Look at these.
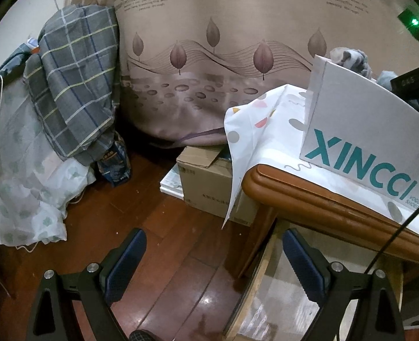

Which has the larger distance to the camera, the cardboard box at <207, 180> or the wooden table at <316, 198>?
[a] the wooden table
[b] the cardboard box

[b] the cardboard box

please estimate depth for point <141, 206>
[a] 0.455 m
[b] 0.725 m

[b] 0.725 m

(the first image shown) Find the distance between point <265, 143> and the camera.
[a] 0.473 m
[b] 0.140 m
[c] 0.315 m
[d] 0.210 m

[d] 0.210 m

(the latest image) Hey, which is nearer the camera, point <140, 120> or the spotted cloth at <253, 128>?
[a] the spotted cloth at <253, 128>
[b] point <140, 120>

[a] the spotted cloth at <253, 128>

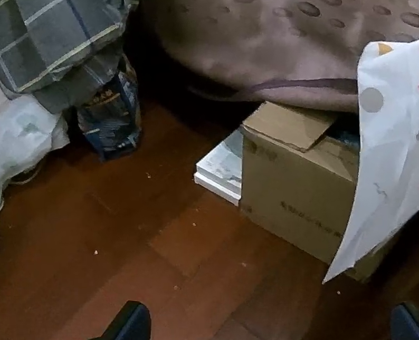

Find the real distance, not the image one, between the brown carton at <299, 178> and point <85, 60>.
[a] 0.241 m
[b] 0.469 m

[b] 0.469 m

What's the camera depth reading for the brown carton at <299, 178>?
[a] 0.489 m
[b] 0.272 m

[a] 0.489 m

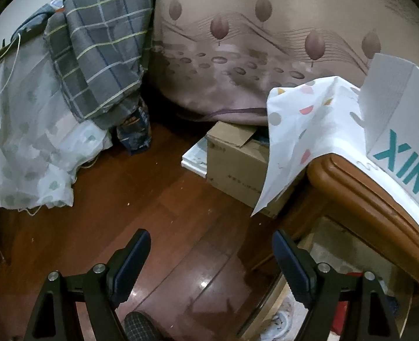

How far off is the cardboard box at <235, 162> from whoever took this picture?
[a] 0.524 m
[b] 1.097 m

[a] 0.524 m

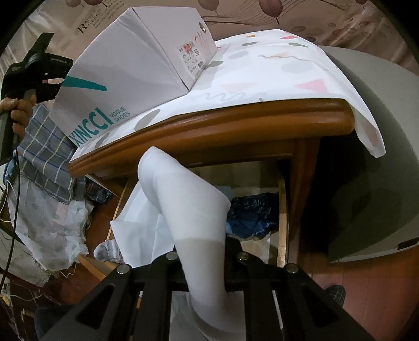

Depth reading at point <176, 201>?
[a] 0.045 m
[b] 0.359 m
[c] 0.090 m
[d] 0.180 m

[c] 0.090 m

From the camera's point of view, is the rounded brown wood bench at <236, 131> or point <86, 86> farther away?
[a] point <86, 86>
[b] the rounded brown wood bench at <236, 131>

[a] point <86, 86>

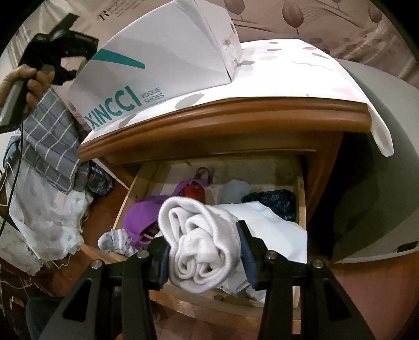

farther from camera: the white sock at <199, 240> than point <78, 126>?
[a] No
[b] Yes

[a] No

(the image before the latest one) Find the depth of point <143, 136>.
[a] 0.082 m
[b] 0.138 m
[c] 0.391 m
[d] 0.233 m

[b] 0.138 m

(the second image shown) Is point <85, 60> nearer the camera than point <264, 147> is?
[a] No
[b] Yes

[a] No

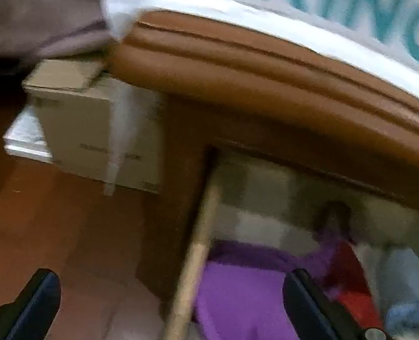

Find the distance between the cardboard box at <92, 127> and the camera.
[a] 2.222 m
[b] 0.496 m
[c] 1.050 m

[b] 0.496 m

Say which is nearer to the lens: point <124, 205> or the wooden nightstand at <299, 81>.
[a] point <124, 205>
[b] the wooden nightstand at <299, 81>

[b] the wooden nightstand at <299, 81>

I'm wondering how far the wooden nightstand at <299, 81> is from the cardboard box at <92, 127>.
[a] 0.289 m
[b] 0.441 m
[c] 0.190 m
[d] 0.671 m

[b] 0.441 m

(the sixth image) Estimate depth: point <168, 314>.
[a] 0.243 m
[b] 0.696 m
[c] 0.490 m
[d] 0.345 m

[c] 0.490 m

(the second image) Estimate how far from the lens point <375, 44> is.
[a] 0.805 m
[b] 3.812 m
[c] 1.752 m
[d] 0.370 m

[d] 0.370 m

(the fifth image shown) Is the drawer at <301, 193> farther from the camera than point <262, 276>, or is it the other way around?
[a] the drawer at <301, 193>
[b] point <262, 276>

[a] the drawer at <301, 193>

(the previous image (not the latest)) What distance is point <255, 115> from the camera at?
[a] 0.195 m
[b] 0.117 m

[b] 0.117 m

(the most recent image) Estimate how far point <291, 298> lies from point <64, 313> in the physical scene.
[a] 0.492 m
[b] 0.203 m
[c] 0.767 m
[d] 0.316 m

[a] 0.492 m

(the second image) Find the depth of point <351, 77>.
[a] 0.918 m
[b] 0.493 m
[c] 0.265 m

[b] 0.493 m

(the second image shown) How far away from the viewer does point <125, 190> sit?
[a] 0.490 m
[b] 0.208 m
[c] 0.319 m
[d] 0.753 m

[d] 0.753 m

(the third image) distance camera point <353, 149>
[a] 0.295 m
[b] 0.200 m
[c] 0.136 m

[c] 0.136 m

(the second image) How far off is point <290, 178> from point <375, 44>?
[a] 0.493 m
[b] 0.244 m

[b] 0.244 m

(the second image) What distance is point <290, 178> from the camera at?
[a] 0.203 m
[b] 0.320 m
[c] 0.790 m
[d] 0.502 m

[d] 0.502 m

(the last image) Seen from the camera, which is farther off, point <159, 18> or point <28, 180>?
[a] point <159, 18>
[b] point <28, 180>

[b] point <28, 180>

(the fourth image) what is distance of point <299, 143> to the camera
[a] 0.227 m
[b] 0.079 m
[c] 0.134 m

[c] 0.134 m

